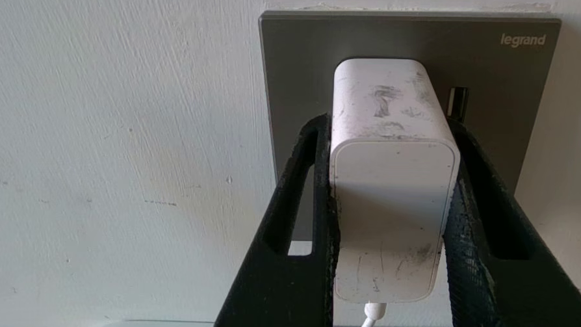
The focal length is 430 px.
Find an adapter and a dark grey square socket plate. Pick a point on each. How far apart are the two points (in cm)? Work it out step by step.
Adapter: at (390, 168), depth ≈ 9.7 cm
Dark grey square socket plate: at (409, 38), depth ≈ 12.8 cm
Difference across the image ≈ 3.9 cm
Depth difference = 12.8 - 9.7 = 3.1 cm
Total distance = sqrt(difference across the image^2 + depth difference^2) = sqrt(3.9^2 + 3.1^2) = 5.0 cm
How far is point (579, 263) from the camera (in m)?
0.183
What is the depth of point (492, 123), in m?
0.141
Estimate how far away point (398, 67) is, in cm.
12.5
